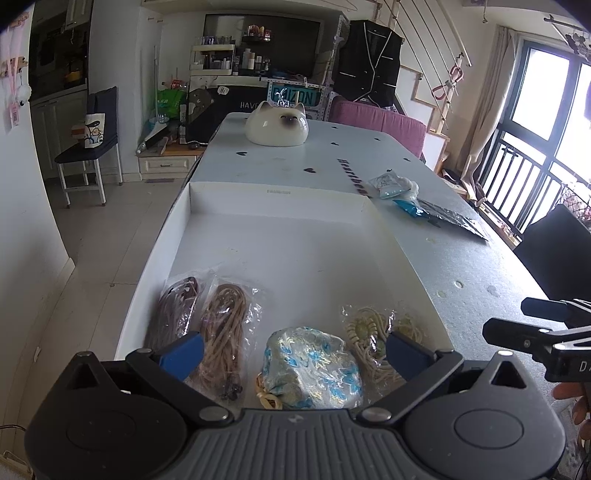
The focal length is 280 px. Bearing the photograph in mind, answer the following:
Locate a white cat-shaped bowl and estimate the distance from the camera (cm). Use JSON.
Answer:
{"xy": [277, 124], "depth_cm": 63.8}

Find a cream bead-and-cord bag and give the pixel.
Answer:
(369, 332)

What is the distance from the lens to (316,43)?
1.713 metres

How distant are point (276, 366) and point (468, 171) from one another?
305.5 cm

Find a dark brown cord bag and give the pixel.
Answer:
(173,314)

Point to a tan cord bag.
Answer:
(225, 325)

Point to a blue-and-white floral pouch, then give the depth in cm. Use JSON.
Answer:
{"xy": [314, 366], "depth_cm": 18.6}

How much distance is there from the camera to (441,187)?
68.0 cm

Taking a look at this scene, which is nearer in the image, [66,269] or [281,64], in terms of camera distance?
[66,269]

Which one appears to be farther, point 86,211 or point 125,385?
point 86,211

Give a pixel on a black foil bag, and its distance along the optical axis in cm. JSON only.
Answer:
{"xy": [450, 218], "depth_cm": 51.3}

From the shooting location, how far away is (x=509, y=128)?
189.9 cm

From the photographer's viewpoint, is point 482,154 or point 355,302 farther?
point 482,154

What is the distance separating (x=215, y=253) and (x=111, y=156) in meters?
2.114

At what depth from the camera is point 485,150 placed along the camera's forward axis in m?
2.222

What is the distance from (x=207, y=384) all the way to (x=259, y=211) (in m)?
0.270

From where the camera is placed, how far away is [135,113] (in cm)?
156.7

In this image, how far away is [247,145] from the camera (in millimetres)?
657

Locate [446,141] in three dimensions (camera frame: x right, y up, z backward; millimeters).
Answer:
(1331, 1116, -1968)

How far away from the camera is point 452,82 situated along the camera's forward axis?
157.6 centimetres

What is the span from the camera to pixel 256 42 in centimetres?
152.8

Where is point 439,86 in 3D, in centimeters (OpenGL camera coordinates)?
(117.0, 146.8, -164.4)

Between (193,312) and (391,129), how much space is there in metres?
1.997
